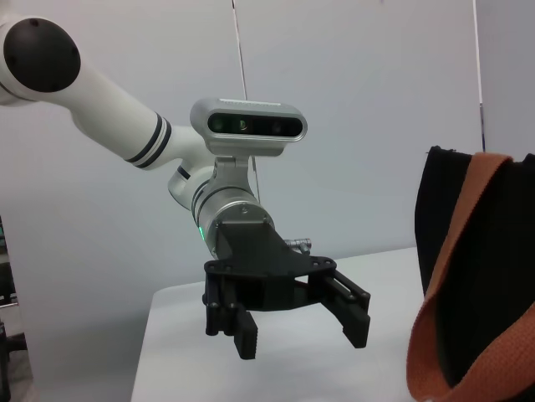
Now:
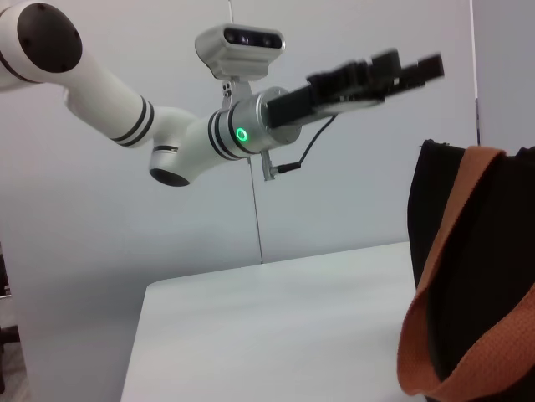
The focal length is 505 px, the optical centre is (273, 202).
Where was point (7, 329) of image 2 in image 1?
[13, 337]
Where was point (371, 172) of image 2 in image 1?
[377, 178]
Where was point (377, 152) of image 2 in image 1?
[382, 157]
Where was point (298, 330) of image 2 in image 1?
[307, 338]
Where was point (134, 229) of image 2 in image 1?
[140, 238]
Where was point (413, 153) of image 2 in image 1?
[418, 159]
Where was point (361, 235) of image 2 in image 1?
[367, 241]
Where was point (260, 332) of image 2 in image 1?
[268, 339]
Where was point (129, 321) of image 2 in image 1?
[136, 329]
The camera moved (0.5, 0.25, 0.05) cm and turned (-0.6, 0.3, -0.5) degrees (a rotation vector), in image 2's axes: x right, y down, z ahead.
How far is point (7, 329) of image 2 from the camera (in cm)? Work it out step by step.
Same point in image 1: (13, 337)
Lens distortion: small
Without the rotation = (13, 337) rotated by (0.6, -0.3, 0.5) degrees = (9, 329)
Shift in x = 9 − 7 = 2 px, too small to triangulate
Estimated depth ≈ 210.3 cm
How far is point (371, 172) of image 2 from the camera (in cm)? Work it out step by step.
Same point in image 1: (377, 178)
Lens distortion: small
Without the rotation = (377, 178) rotated by (0.6, -0.3, 0.5) degrees = (375, 174)
Shift in x = 375 − 371 = 4 px, too small to triangulate
Estimated depth ≈ 92.7 cm
